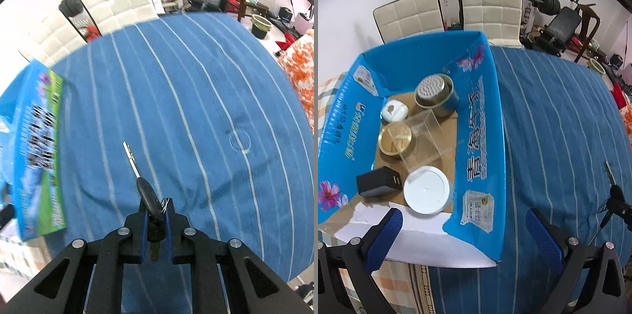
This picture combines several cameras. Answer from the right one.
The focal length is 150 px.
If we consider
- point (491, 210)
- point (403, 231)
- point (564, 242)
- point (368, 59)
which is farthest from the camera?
point (368, 59)

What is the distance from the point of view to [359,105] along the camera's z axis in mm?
207

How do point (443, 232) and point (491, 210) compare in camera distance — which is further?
point (443, 232)

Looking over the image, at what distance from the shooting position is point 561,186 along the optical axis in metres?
0.243

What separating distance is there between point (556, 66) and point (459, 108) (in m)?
0.325

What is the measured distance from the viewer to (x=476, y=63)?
213 mm

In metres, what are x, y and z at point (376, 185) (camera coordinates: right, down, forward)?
(-0.133, 0.037, 0.171)

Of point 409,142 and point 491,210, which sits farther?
point 409,142

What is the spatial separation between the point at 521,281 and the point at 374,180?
0.968ft

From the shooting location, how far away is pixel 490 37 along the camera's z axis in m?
0.784

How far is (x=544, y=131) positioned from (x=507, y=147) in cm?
8.7

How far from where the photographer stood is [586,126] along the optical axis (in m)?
0.284

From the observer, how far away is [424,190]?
19.1cm

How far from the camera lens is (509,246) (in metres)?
0.212

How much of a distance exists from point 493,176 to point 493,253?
0.078m

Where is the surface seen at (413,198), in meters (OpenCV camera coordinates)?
(-0.082, 0.056, 0.187)

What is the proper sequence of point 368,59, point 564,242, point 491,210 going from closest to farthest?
point 564,242 < point 491,210 < point 368,59

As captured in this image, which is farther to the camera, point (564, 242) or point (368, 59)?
point (368, 59)

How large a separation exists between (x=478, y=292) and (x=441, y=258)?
155 mm

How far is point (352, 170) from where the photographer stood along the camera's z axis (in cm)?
19.0

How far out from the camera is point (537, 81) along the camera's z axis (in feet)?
1.008

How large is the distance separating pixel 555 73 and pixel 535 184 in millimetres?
309

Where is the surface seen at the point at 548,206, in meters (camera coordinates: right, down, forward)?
(0.130, 0.084, 0.232)
